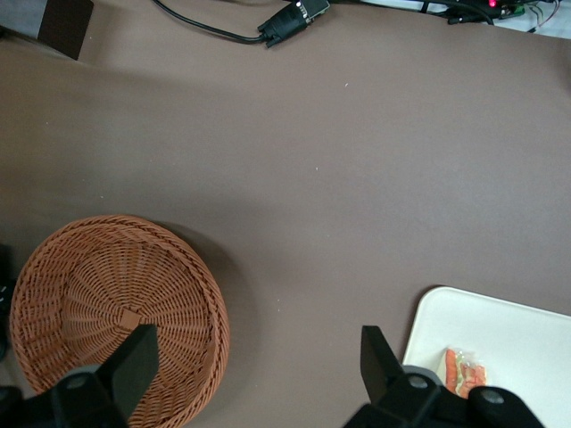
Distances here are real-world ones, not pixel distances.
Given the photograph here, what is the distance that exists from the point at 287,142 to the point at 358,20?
17.6 cm

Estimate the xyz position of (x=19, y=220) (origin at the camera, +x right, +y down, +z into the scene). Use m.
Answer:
(-0.388, 0.003, 0.496)

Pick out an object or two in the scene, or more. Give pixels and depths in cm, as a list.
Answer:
- wicker basket (107, 303): 47.0 cm

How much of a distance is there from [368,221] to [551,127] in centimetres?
25.0

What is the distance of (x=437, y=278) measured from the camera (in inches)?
17.65

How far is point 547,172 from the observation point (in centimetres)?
42.8

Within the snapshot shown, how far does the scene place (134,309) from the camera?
46.7cm

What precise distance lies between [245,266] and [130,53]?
327mm

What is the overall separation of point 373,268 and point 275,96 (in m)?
0.260

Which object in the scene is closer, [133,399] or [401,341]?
[133,399]

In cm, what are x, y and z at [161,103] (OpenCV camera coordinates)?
(-17.0, -15.6, 46.6)

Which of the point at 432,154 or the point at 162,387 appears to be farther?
the point at 162,387

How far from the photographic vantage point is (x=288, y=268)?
0.465 m

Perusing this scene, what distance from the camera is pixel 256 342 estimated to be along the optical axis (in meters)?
0.476

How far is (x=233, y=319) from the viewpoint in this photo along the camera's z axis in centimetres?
47.6

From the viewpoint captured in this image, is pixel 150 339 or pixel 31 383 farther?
pixel 31 383

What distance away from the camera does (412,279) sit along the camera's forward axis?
0.451 metres

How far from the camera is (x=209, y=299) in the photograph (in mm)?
416
